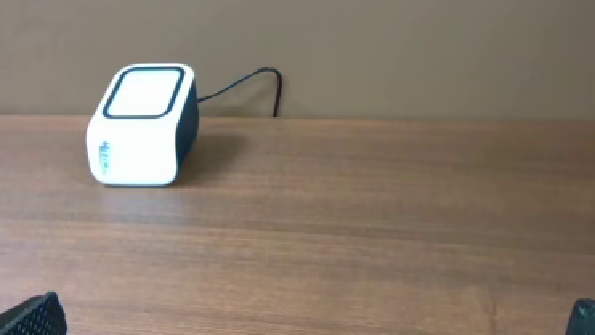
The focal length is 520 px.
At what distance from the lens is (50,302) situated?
0.311ft

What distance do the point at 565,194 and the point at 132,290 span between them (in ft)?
1.215

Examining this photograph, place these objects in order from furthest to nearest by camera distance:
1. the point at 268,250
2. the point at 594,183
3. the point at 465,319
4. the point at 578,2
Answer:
the point at 578,2 > the point at 594,183 > the point at 268,250 > the point at 465,319

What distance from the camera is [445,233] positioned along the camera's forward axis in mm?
422

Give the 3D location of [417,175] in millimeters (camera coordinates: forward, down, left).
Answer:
(503, 7, -117)

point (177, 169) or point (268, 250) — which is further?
point (177, 169)

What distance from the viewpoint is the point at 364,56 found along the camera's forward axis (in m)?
0.592

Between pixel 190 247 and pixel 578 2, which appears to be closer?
pixel 190 247

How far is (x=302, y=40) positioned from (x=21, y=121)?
0.385 metres

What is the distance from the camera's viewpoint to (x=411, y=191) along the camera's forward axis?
0.478 metres

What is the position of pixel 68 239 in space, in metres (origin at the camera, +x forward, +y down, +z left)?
(0.447, 0.060, 0.192)

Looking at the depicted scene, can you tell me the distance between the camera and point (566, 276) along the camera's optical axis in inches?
14.53

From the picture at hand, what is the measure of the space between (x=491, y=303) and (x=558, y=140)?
0.276 m

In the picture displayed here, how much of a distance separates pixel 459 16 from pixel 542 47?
0.321 feet

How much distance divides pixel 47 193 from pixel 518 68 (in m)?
0.513

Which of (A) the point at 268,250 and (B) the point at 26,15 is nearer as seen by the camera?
(A) the point at 268,250

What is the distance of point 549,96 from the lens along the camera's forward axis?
22.77 inches

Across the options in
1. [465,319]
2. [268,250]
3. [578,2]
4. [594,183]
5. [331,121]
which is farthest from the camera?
[331,121]

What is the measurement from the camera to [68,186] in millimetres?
527

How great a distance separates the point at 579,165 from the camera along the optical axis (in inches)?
19.65

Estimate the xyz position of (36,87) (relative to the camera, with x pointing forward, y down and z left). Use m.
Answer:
(0.690, -0.107, 0.345)

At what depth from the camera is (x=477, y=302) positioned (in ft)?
1.160

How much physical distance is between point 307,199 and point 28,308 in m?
0.394
